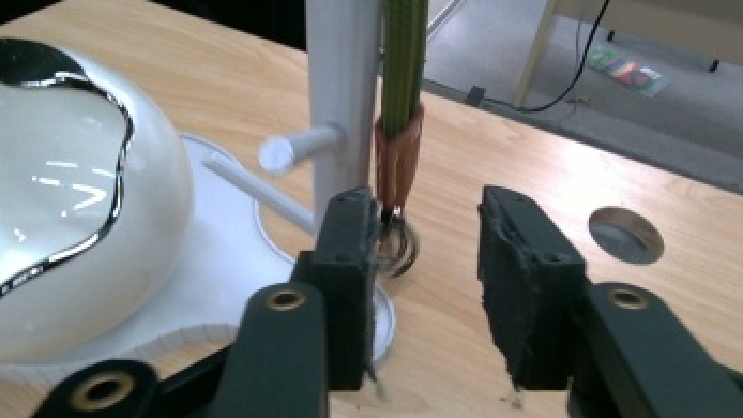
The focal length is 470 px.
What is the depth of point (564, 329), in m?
0.08
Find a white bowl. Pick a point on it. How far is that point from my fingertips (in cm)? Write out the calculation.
Where the fingertips would meet: at (427, 228), depth ≈ 11.2 cm
White bowl: at (65, 202), depth ≈ 23.3 cm
Ahead = object depth − fingertip depth = 23.3 − 11.2 = 12.1 cm
Right of the fingertips ≈ -17.3 cm
Down from the fingertips ≈ -0.6 cm
Distance = √(ahead² + right² + down²) = √(12.1² + (-17.3)² + (-0.6)²) = 21.1 cm
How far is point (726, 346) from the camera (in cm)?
25.8
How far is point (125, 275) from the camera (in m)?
0.18
